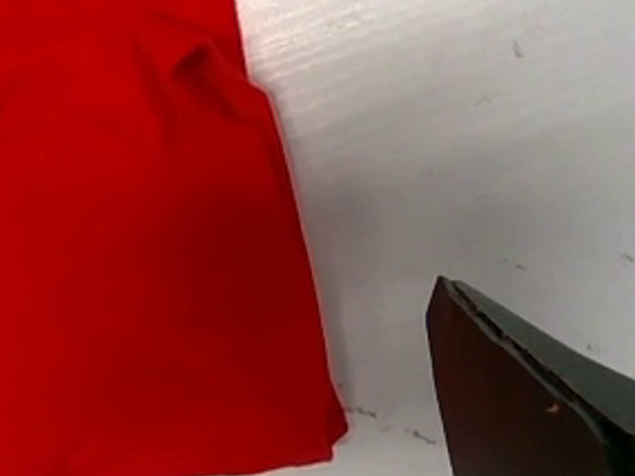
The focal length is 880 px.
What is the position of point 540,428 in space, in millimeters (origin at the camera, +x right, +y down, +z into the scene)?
(25, 22, 103)

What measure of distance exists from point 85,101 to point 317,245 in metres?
0.075

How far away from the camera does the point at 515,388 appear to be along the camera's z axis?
0.110 m

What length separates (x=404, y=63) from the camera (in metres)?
0.229

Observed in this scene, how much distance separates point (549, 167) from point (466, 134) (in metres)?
0.024

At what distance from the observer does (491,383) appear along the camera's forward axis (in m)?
0.120

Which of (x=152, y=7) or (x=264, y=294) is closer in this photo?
(x=152, y=7)

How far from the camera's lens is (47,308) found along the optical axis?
0.248 metres

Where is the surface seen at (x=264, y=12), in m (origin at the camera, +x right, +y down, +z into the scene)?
(-0.014, -0.059, 0.224)

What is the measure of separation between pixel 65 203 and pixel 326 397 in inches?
3.68

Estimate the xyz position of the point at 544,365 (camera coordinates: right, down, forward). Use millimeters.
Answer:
(27, 15, 107)

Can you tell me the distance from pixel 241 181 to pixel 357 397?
7.5cm

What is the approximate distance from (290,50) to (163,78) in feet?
0.112

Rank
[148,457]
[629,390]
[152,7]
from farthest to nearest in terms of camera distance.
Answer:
1. [148,457]
2. [152,7]
3. [629,390]

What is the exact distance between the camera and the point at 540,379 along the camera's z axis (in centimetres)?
10.3

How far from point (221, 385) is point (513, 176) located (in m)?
0.101

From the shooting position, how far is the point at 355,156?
23.7cm

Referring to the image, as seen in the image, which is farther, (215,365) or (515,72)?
(215,365)

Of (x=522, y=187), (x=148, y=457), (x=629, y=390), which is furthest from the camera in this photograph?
(x=148, y=457)

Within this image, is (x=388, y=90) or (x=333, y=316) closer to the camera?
(x=388, y=90)

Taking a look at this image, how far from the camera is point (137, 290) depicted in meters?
0.246

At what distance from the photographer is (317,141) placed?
236mm

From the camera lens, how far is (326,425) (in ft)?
0.859
